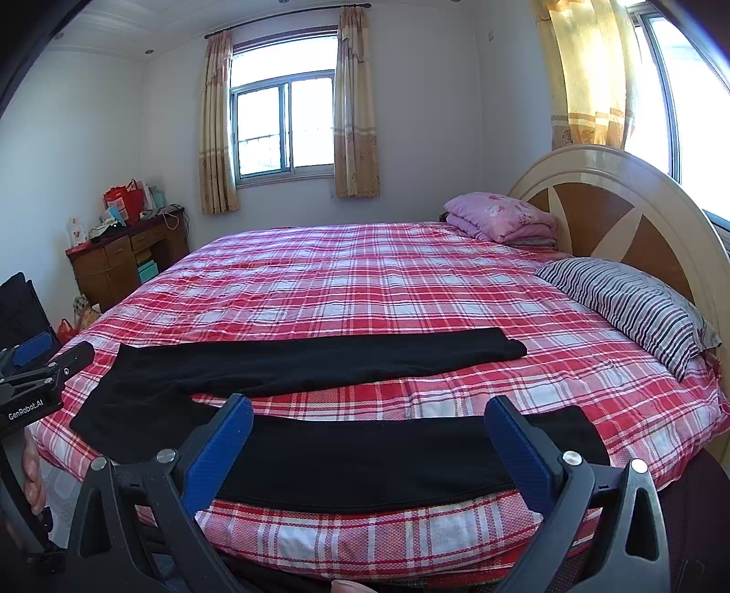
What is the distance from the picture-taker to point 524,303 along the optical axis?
656 millimetres

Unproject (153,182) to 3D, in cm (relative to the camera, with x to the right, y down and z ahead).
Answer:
(-224.7, -137.5, 204.0)

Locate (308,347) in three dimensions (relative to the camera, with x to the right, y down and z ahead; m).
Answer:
(-0.112, 0.063, 0.519)

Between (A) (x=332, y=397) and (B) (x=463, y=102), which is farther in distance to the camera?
(B) (x=463, y=102)

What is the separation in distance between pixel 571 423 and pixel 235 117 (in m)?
2.96

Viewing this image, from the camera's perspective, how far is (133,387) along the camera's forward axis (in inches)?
14.60

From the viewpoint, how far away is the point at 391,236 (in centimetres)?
130.6

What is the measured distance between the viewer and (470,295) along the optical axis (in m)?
0.70

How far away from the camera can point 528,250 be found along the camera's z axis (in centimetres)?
105.5

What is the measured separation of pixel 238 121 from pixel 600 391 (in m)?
2.98

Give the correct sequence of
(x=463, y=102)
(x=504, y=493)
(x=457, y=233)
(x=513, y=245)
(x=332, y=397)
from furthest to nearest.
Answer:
(x=463, y=102) → (x=457, y=233) → (x=513, y=245) → (x=332, y=397) → (x=504, y=493)

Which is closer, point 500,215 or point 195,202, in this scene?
point 500,215

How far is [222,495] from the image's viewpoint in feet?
0.83

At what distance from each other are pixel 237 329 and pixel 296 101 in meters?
2.37

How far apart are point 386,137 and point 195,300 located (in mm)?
2042

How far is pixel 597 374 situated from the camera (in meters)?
0.35

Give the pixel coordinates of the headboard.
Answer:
(615, 210)

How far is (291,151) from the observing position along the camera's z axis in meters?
2.13
